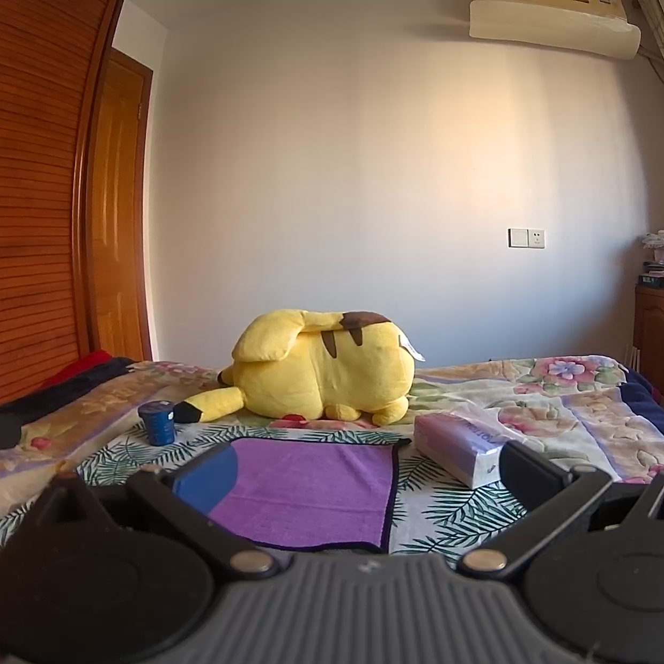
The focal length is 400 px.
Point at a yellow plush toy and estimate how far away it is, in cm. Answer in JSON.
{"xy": [298, 361], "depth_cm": 77.0}
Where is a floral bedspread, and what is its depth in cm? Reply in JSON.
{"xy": [566, 403], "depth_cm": 79.7}
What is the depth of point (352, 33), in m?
1.494
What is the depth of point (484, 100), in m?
1.506
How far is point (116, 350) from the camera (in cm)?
162.8
